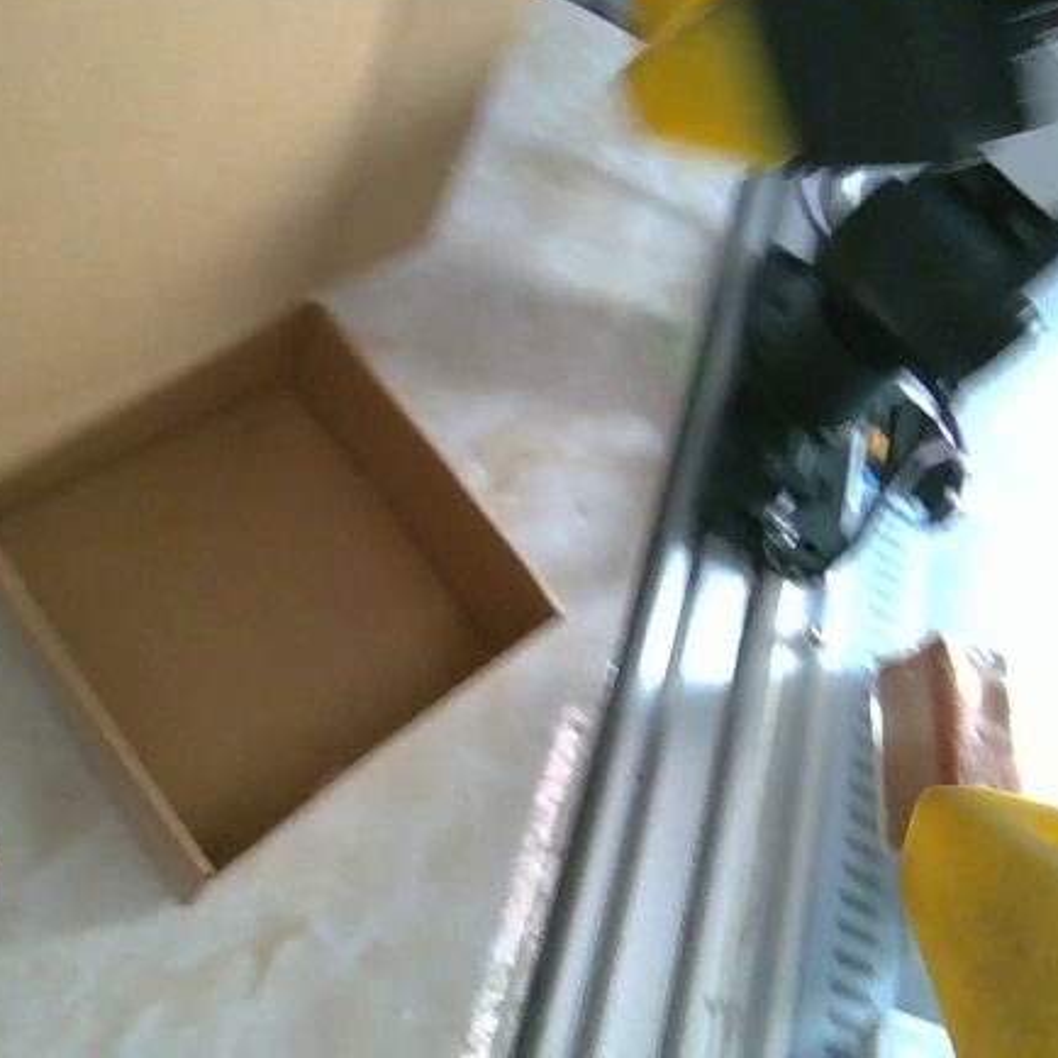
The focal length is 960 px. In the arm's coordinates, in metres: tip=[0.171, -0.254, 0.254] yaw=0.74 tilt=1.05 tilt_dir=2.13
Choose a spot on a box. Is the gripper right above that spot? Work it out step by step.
Box: pixel (15, 242)
Where the gripper would land: (201, 1005)
Gap right in the image ≈ -0.081 m
Gap up in the image ≈ 0.156 m
Image right, in the arm's axes = (cos(yaw), sin(yaw)) = (cos(0.74), sin(0.74)) = (0.738, 0.674)
Image up, in the arm's axes = (-sin(yaw), cos(yaw)) = (-0.674, 0.738)
Move = gap right * image right + gap up * image up = -0.081 * (0.738, 0.674) + 0.156 * (-0.674, 0.738) = (-0.165, 0.061) m
Goal = tip + move = (0.171, -0.254) + (-0.165, 0.061) = (0.006, -0.193) m
Distance to move = sqrt((-0.165)^2 + 0.061^2) = 0.176 m
Lined up (within 0.02 m)? 0.176 >= 0.02, so no
